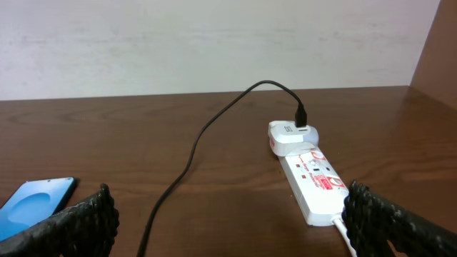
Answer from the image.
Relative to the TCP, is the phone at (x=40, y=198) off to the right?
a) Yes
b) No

b

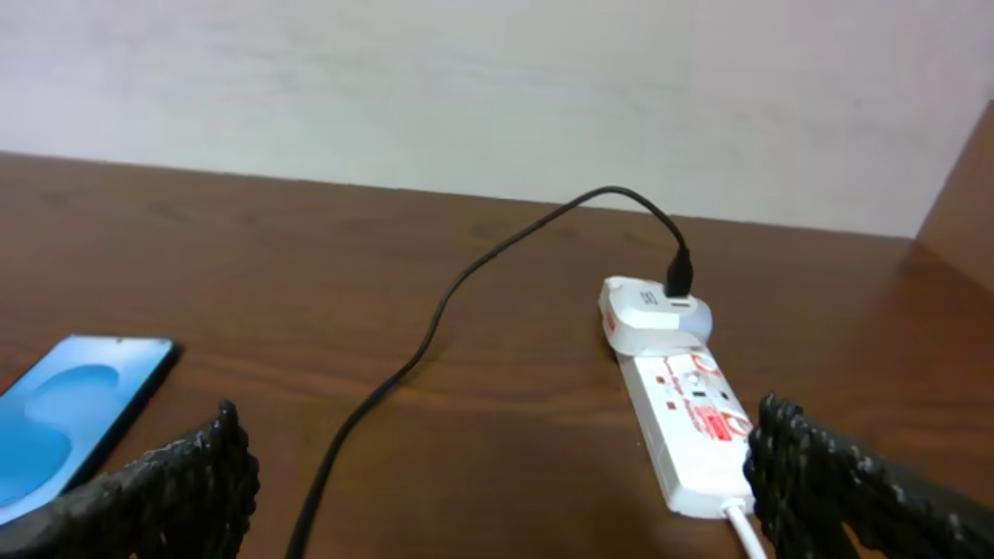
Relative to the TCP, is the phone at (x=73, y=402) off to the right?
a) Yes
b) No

b

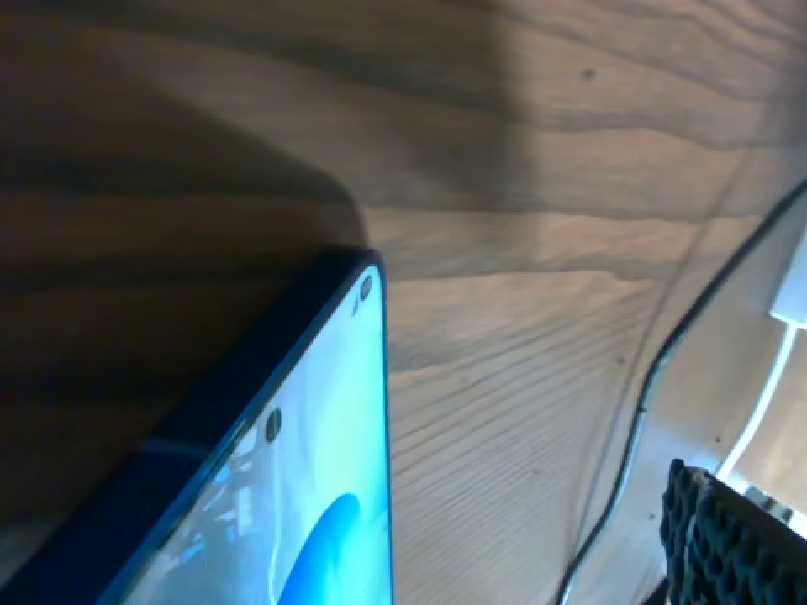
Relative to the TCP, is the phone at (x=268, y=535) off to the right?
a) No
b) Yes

a

